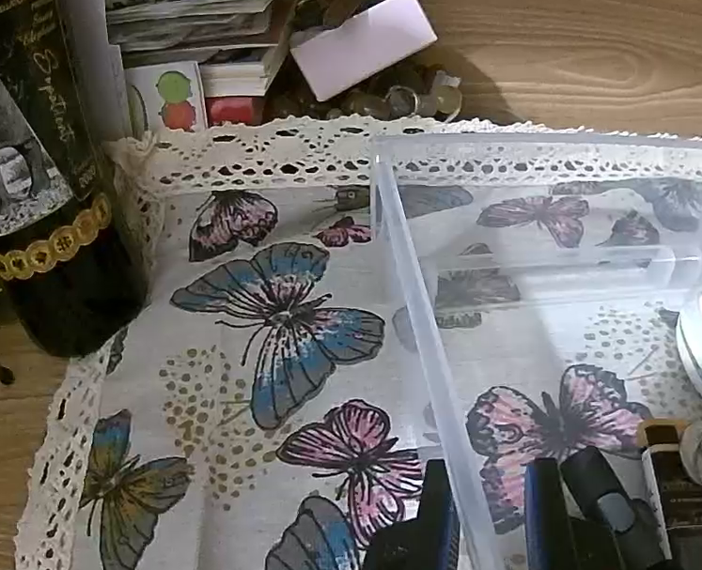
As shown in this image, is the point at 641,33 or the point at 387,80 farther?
the point at 641,33

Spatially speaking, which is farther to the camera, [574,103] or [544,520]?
[574,103]

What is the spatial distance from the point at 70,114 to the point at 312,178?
0.417 ft

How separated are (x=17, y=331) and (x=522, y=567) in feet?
0.872

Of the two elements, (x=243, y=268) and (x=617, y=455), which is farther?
(x=243, y=268)

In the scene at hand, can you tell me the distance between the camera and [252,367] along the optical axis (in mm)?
227

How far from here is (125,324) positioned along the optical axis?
25.6cm

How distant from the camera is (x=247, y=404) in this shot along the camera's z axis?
214 mm

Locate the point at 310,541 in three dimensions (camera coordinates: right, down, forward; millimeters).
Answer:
(-16, 80, 170)

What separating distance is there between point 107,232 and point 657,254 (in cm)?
25.5

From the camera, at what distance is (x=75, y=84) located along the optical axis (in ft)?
0.680

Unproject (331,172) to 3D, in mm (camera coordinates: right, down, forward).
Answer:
(-11, -56, 288)

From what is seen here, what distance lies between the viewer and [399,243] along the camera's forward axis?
0.161m

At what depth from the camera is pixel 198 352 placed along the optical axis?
234 millimetres

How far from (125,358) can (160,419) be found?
0.039 meters

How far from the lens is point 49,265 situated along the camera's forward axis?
8.75 inches

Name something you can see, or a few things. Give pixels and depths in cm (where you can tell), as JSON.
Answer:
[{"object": "dark lighter", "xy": [684, 523], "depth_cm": 14.5}, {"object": "wine bottle", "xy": [7, 100]}, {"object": "clear plastic bin", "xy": [694, 166]}, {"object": "butterfly cloth", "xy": [271, 326], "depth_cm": 24.2}]

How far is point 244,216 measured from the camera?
0.940 feet
